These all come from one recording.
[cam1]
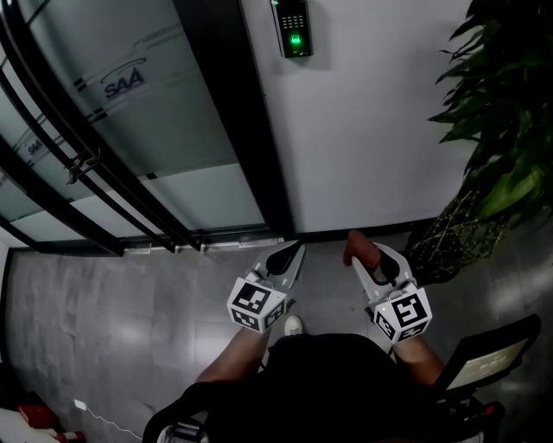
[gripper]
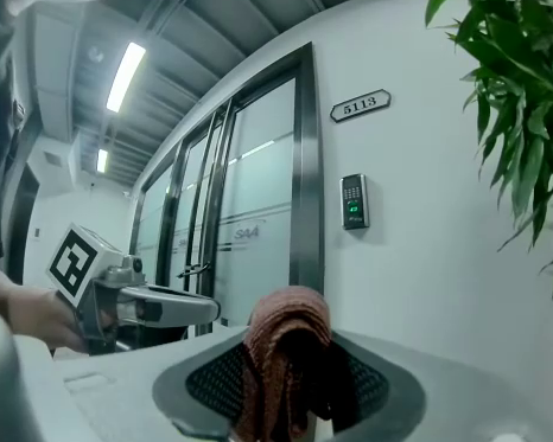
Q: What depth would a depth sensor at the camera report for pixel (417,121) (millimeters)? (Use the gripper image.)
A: 501 millimetres.
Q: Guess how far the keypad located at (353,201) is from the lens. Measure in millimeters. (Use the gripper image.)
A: 558 millimetres.
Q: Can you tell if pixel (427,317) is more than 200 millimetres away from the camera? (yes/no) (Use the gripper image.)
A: Yes.
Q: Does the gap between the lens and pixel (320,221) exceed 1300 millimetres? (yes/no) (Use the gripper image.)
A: No.
